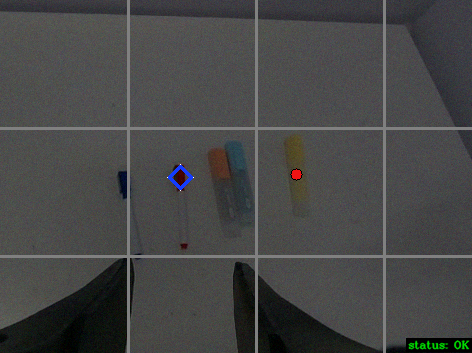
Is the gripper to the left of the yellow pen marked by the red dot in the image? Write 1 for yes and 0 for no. 1
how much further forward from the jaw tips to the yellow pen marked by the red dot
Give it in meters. ~0.317 meters
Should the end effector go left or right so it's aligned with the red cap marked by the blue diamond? left
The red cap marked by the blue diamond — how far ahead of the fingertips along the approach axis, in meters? ~0.271 meters
